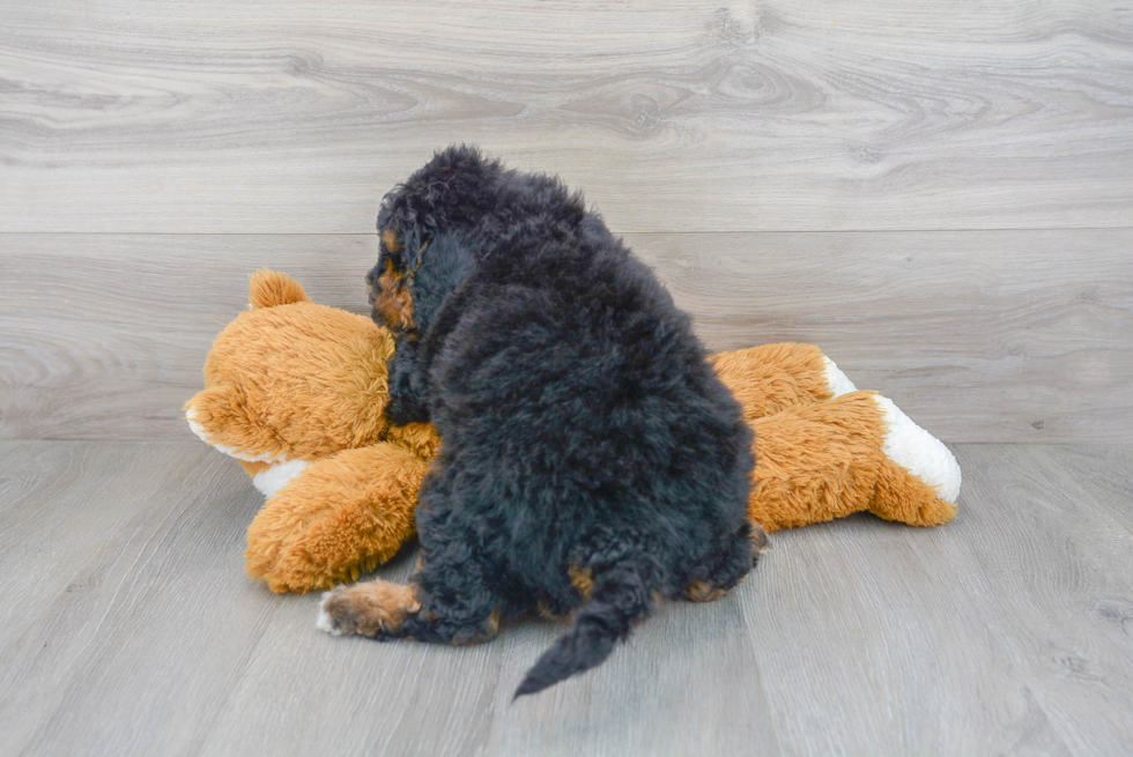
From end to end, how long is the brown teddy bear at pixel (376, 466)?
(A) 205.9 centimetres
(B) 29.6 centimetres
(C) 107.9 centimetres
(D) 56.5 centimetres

D

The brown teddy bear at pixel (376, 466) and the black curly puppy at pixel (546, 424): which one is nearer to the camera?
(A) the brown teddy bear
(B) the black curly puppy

B

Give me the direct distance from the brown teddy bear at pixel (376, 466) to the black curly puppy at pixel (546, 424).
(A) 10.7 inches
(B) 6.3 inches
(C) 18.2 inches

B

